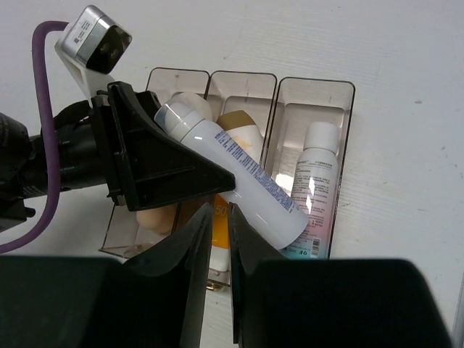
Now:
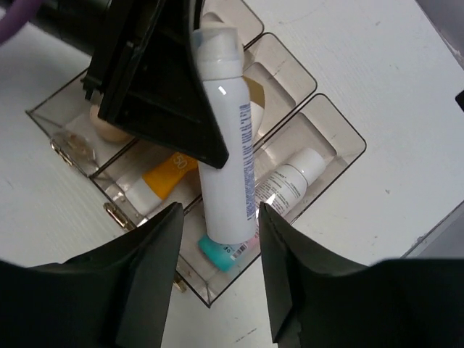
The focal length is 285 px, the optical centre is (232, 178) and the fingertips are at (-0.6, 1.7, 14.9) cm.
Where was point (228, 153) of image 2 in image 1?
[231, 173]
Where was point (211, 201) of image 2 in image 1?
[251, 218]
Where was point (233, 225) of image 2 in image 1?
[281, 224]
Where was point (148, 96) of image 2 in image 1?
[149, 175]
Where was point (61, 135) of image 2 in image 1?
[130, 251]
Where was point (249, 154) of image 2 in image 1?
[250, 164]
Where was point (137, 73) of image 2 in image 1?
[132, 166]
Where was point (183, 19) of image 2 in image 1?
[133, 115]
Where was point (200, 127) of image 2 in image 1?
[197, 170]
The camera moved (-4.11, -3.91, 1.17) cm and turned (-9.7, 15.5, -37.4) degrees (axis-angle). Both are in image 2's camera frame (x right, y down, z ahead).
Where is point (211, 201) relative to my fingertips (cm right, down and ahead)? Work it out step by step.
In image 1: (251, 218)
Lens distortion: small
Corrected for the turn = (251, 218) rotated by (9.7, -15.5, 37.4) degrees = (165, 152)
Parallax in y = 152 - 201 = -49 px
Pixels from centre = 152 - 178 = -26 px
Depth = (focal length * move down - pixels from centre * move ahead) / parallax = (285 * (-3.91) - (-26) * 1.17) / (-49) = (-1114.35 - (-30.42)) / (-49) = -1083.93 / (-49) = 22.1 cm
Right of the camera = (x - centre x) * depth / focal length = (211 - 232) * 22.1 / 285 = -1.6 cm
Down from the camera = (y - centre y) * depth / focal length = (201 - 178) * 22.1 / 285 = 1.8 cm
From the fingertips = (right, down, depth) - fingertips = (-1.6, 1.8, 22.1) - (-0.6, 1.7, 14.9) = (-1.0, 0.1, 7.2) cm
Is that point where the fingertips would close? no
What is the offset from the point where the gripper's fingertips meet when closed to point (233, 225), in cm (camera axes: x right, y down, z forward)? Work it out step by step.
In image 1: (281, 224)
Lens distortion: small
Corrected for the turn = (281, 224) rotated by (9.7, -15.5, 37.4) degrees = (186, 174)
Parallax in y = 174 - 225 = -51 px
Pixels from centre = 174 - 178 = -4 px
Depth = (focal length * move down - pixels from centre * move ahead) / parallax = (285 * (-3.91) - (-4) * 1.17) / (-51) = (-1114.35 - (-4.68)) / (-51) = -1109.67 / (-51) = 21.8 cm
Right of the camera = (x - centre x) * depth / focal length = (233 - 232) * 21.8 / 285 = 0.1 cm
Down from the camera = (y - centre y) * depth / focal length = (225 - 178) * 21.8 / 285 = 3.6 cm
From the fingertips = (right, down, depth) - fingertips = (0.1, 3.6, 21.8) - (-0.6, 1.7, 14.9) = (0.7, 1.9, 6.9) cm
Is that point where the fingertips would close? no
